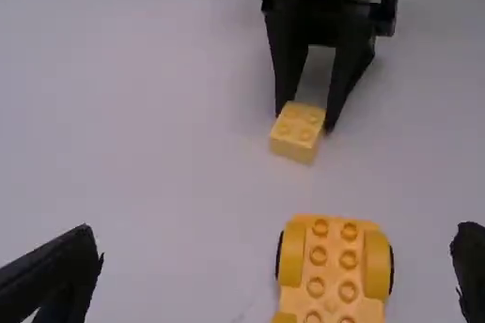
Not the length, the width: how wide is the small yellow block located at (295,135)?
Around 3.4 cm.
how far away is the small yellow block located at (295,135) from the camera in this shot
Around 25.6 cm.
